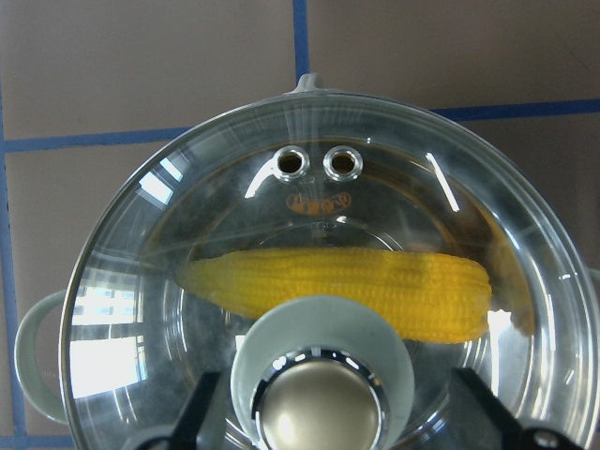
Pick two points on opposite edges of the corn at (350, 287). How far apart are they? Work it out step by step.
Real size: about 16.9 cm
Edges: (183, 267), (489, 304)
Apparent size = sqrt((489 - 183)^2 + (304 - 267)^2) = 308 px
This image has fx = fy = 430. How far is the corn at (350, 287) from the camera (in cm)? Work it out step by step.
Depth = focal length * real size / apparent size = 430 * 16.9 / 308 = 23.6 cm
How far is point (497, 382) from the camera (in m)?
0.23
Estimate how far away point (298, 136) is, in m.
0.21
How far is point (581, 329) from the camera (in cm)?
19.2
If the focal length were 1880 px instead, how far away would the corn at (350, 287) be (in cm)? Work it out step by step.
Depth = focal length * real size / apparent size = 1880 * 16.9 / 308 = 103.2 cm
